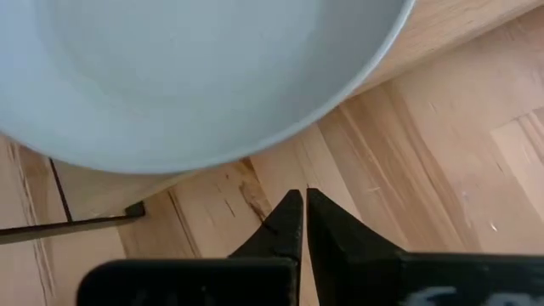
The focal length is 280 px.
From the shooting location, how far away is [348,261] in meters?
0.058

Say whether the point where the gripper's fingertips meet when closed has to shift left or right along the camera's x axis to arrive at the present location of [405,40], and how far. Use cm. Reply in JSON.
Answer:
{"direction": "right", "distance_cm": 4.8}

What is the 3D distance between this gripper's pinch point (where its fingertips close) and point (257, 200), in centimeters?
5.5

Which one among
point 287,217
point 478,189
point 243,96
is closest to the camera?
point 287,217

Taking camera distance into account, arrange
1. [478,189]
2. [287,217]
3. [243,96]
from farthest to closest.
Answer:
[478,189] > [243,96] > [287,217]

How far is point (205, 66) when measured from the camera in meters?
0.116

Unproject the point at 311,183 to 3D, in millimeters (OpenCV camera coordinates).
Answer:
(19, 16, 159)

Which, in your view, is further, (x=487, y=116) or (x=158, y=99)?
(x=487, y=116)

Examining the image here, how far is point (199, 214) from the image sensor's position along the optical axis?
159 mm

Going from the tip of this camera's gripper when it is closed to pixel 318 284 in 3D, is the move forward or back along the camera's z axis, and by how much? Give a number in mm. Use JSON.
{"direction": "back", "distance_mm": 26}

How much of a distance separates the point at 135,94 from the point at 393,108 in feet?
0.447

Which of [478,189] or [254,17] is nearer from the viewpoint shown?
[254,17]

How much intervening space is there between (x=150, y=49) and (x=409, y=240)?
6.28 inches

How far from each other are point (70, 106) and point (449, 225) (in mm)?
189

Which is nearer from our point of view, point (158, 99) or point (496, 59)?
point (158, 99)

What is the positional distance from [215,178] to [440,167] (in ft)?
0.422

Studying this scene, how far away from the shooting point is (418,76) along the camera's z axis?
16.6cm

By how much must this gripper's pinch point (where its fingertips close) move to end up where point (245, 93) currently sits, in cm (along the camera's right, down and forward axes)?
(-2.4, -4.3, 0.2)

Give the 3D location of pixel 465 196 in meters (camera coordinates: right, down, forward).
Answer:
(0.104, 0.024, 0.153)

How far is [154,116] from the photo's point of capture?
11.0 centimetres

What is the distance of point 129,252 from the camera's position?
0.517ft

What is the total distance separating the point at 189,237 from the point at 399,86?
0.497 ft

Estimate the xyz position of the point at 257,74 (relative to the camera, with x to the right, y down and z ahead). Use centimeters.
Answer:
(-0.8, -3.2, 11.3)

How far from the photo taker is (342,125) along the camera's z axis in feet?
0.535

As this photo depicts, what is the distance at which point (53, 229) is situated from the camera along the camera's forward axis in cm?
15.9

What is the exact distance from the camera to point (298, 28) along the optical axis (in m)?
0.116
